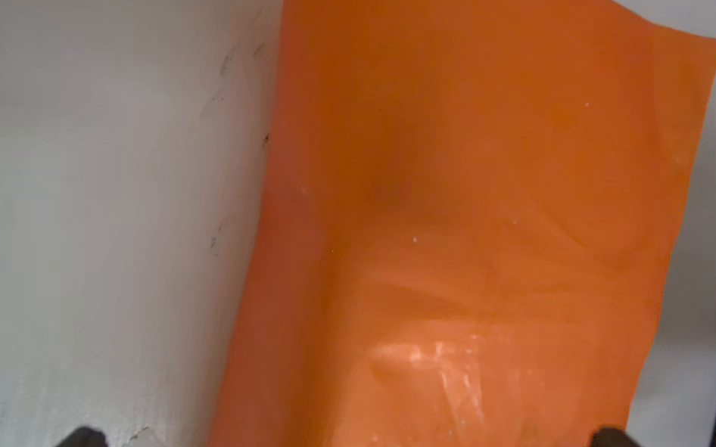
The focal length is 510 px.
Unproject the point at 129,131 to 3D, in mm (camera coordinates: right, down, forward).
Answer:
(-79, -30, 172)

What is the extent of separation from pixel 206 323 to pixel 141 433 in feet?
0.135

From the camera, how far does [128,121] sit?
17.1 cm

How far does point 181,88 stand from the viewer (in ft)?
0.584

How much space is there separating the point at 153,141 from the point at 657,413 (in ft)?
1.125

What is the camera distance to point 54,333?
0.171 metres

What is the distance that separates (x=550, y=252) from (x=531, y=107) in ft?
0.140

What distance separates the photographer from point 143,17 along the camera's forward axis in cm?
16.9

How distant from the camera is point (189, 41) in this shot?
0.580ft

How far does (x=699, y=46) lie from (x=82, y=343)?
9.46 inches

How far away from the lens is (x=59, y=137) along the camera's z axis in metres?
0.162

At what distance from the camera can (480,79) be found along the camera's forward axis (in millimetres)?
144

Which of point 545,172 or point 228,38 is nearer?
point 545,172

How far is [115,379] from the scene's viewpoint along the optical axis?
0.182 metres

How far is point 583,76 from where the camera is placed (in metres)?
0.159

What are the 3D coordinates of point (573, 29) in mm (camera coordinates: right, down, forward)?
(68, -58, 156)

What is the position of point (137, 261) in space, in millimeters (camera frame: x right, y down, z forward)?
(-78, 12, 179)

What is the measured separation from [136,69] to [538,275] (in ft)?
0.484

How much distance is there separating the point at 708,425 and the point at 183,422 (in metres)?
0.364

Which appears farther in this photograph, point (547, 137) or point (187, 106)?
point (187, 106)

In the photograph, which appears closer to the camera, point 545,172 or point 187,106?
point 545,172
